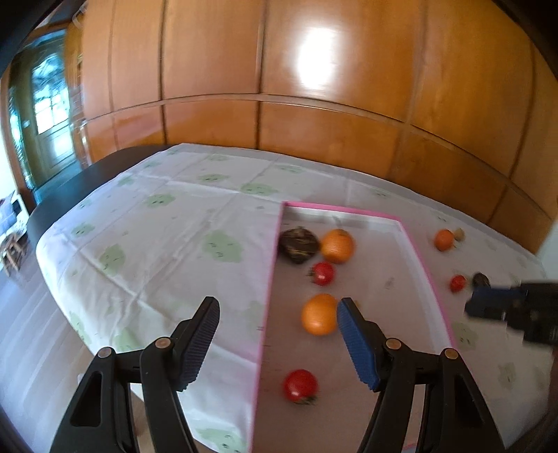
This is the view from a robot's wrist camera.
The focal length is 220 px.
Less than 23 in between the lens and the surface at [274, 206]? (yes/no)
Yes.
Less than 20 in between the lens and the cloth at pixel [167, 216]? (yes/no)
Yes.
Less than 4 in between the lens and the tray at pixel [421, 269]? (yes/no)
No.
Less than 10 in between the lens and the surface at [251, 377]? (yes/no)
Yes.
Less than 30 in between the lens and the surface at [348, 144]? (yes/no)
Yes.
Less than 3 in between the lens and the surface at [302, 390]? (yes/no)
No.
